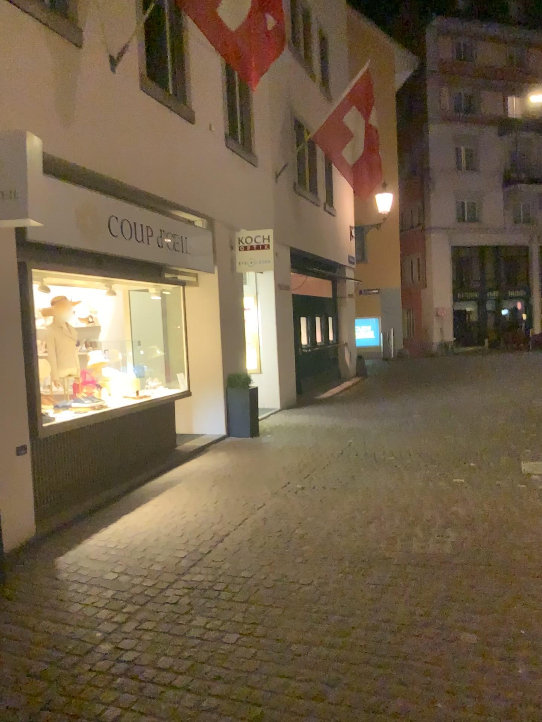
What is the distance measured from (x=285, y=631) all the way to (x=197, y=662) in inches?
18.8

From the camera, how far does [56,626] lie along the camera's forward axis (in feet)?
11.1

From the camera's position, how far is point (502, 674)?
2.60m

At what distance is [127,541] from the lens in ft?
14.9

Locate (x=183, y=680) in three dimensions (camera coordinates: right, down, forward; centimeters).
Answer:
(-40, 153, 280)

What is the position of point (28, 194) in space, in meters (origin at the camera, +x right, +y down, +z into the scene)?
(-1.61, -1.06, 4.00)

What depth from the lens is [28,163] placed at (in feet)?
13.1

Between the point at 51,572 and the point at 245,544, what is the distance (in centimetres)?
134

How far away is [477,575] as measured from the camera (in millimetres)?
3566

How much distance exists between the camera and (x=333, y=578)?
12.1ft

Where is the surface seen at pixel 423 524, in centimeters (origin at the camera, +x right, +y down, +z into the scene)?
(114, 128, 446)

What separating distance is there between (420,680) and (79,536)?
9.65 feet

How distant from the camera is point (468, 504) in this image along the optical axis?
4.78 m

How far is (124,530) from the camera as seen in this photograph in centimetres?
476

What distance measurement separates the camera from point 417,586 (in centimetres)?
349
